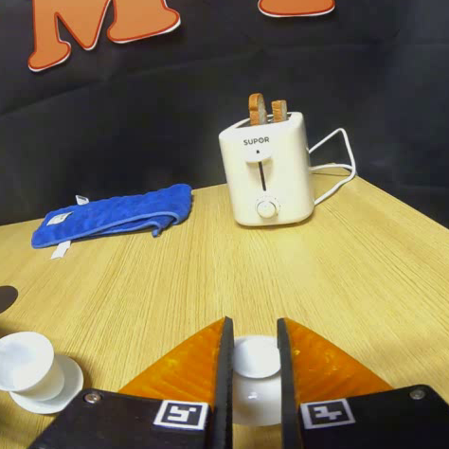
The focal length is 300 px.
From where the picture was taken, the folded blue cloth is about 53.9 centimeters away.
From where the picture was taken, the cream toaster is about 41.3 centimeters away.
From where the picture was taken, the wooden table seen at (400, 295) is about 24.1 centimeters away.
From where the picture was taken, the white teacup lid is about 11.2 centimeters away.
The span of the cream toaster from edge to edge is 12.0 centimeters.
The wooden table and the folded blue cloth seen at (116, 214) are 49.7 centimeters apart.
